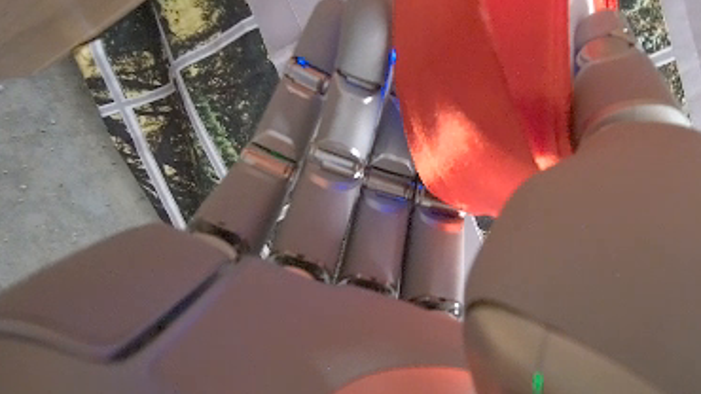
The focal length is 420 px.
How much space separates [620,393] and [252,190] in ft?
0.277

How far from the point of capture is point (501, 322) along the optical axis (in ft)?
0.162

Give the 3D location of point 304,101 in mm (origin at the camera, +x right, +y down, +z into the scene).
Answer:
(-11, -23, 114)

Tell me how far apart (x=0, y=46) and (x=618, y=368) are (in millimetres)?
641

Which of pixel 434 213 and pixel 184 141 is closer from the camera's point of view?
pixel 434 213

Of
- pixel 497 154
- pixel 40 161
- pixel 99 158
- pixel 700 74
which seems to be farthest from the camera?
pixel 99 158

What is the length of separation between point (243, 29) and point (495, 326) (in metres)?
0.516

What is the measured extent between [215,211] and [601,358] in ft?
0.272

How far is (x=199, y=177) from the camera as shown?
59.6 cm

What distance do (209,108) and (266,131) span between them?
0.476 meters

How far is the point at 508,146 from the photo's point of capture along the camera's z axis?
0.085 m

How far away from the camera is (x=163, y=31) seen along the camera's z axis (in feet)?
1.815

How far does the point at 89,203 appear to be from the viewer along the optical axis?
65.4 cm

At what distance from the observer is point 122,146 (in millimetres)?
630

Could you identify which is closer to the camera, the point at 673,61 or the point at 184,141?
the point at 673,61

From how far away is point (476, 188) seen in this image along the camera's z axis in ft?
0.319

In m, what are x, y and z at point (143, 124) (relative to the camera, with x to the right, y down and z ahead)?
(-0.266, -0.090, 0.621)

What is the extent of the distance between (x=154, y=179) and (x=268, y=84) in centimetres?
23.0

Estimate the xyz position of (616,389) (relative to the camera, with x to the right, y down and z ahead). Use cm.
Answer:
(2.9, 1.9, 4.1)

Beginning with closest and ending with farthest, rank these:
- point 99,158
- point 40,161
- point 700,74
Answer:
1. point 700,74
2. point 40,161
3. point 99,158

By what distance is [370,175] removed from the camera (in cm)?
11.4

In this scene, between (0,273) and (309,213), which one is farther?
(0,273)

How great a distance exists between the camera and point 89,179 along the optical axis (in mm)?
664
